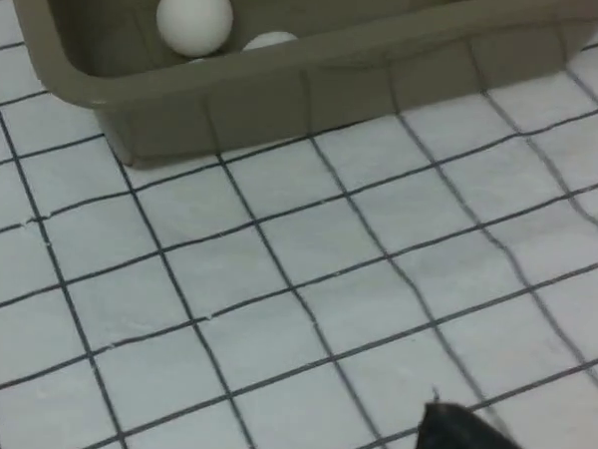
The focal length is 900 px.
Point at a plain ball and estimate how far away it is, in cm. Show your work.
Pixel: (195, 10)
Endpoints: (155, 17), (232, 17)
Size in the image = 232 - 155 = 77 px
Actual size ≈ 4.0 cm
Depth = focal length * actual size / size in the image = 900 * 4.0 / 77 = 46.8 cm
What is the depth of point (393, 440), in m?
0.362
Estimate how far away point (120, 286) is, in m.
0.405
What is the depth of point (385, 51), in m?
0.373
